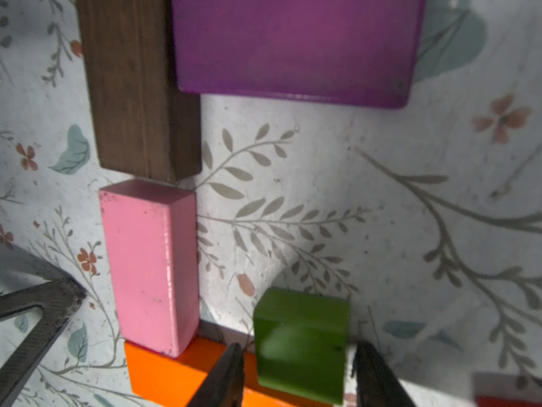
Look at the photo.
does the gripper's pointing line pass within 0.03m of the pink block at pixel (148, 212)
(yes/no)
no

does the gripper's pointing line pass within 0.042m of the purple block at pixel (316, 38)
(yes/no)
no

camera view, up or down, to get the fingers pointed at the green cube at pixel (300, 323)
up

After going 0.026m forward, am I still short of the pink block at pixel (148, 212)? (yes/no)
no

